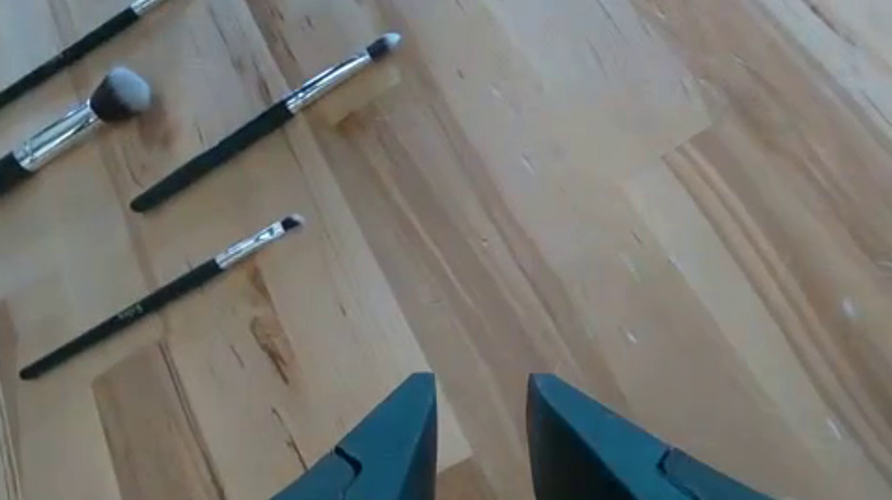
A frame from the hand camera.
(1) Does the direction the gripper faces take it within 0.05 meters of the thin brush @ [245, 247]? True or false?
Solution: False
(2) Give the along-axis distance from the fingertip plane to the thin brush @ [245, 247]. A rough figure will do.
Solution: Approx. 14 centimeters
